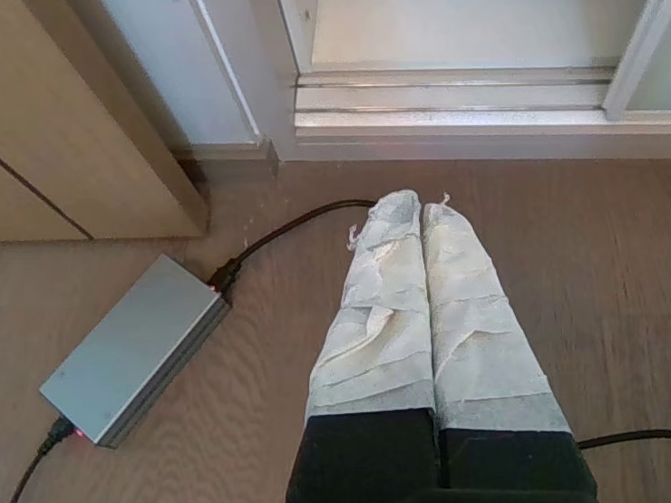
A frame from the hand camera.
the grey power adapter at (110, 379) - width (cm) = 10.7
